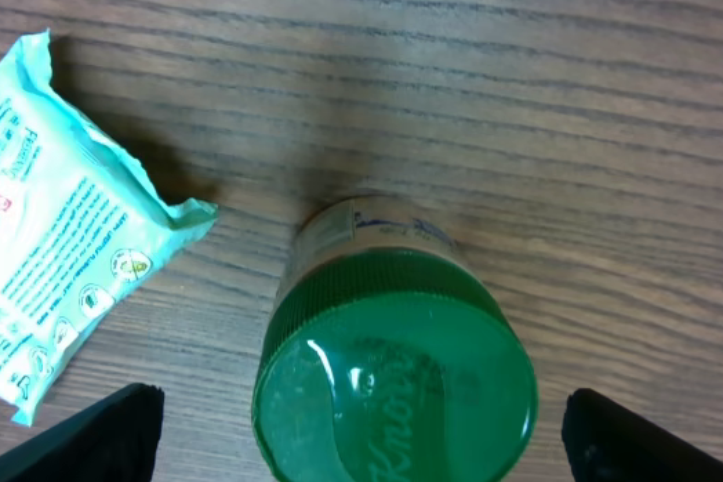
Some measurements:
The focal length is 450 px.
If I draw an arrow from the gripper to the teal packet at pixel 54,227, does it point left or right?
(A) left
(B) right
Answer: A
If the next step is backing off from the teal packet at pixel 54,227, which way, right or left in the camera image, should the gripper head?
(A) right
(B) left
Answer: A
